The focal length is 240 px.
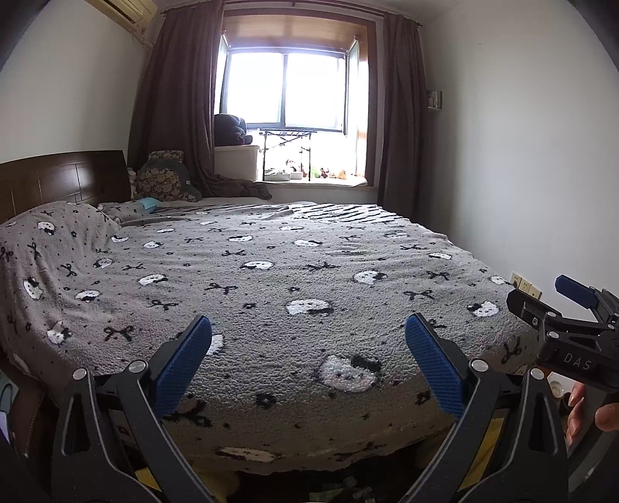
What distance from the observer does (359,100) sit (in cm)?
200.6

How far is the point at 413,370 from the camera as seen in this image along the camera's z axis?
12.68 inches

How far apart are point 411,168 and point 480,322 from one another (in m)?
1.714

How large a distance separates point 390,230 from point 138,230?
1185mm

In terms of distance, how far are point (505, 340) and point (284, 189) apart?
181.7cm

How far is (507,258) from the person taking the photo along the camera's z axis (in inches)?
45.25

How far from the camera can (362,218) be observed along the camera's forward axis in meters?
1.291

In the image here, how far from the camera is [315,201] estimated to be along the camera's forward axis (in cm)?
196.8

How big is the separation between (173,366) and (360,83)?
254.9 cm

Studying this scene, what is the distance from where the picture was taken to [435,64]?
58.20 inches

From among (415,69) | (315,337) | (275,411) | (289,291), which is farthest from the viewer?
(415,69)

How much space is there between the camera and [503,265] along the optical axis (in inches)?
46.55

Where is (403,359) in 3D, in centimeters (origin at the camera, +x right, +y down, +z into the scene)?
(15.4, 18.1, 34.1)

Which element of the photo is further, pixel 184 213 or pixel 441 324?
pixel 184 213

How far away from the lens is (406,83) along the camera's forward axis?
157.1 cm

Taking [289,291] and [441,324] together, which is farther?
[289,291]

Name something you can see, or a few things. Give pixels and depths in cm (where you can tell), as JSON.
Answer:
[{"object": "dark wooden headboard", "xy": [65, 182]}, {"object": "window sill", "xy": [317, 182]}, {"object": "grey blanket", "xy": [294, 271], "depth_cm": 65.0}]

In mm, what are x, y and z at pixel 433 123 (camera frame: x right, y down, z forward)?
(1130, -1154, 1753)
